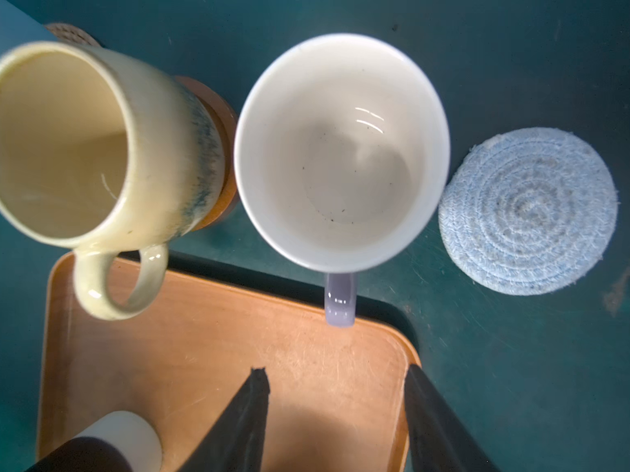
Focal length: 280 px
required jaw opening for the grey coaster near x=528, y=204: 10.8 centimetres
